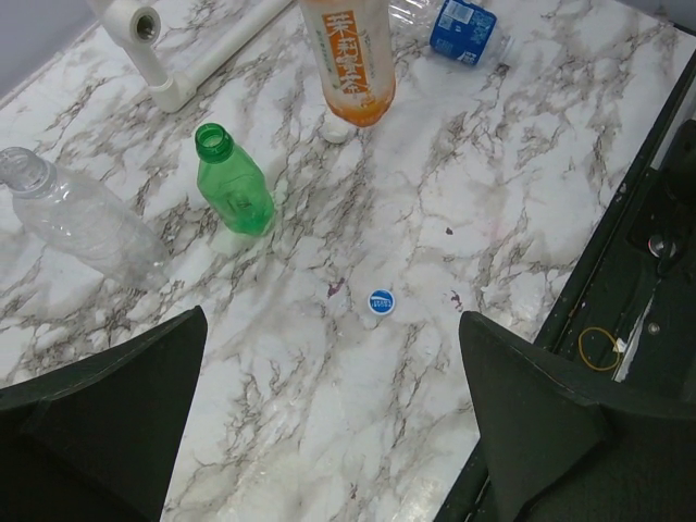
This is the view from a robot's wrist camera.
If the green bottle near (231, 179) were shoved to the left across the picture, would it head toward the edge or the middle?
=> the edge
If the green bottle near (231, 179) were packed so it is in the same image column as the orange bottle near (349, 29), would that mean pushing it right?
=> yes
